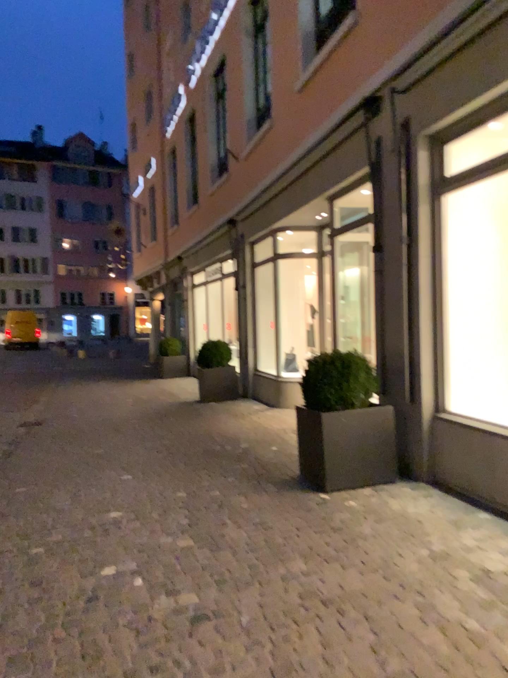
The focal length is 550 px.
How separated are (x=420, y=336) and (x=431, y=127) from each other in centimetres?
152

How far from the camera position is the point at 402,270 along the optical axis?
4445 mm

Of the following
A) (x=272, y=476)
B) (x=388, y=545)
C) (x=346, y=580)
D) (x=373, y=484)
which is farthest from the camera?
(x=272, y=476)

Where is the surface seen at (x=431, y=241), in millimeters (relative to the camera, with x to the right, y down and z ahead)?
(1346, -683, 4184)

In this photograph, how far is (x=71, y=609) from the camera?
2617 millimetres

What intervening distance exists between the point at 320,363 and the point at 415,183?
1569 mm

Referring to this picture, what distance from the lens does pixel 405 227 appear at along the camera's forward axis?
4422mm

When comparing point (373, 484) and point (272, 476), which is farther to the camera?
point (272, 476)

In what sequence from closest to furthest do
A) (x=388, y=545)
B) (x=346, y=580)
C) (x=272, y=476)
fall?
(x=346, y=580)
(x=388, y=545)
(x=272, y=476)

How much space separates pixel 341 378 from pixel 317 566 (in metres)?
1.68

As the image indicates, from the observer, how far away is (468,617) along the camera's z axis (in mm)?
2309

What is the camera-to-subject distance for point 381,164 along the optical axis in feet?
15.4

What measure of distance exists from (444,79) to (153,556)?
364 centimetres

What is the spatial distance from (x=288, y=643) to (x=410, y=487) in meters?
2.14

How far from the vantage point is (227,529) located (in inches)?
137

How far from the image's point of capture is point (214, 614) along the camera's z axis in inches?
97.1

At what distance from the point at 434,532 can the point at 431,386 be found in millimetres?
1275

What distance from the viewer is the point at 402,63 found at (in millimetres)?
4078

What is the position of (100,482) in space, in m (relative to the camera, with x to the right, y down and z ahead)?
(-1.29, 1.27, 4.69)

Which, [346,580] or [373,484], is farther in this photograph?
[373,484]

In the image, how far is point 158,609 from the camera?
100 inches

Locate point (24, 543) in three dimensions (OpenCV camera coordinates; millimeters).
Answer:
(-1436, 1324, 3475)

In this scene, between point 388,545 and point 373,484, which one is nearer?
point 388,545
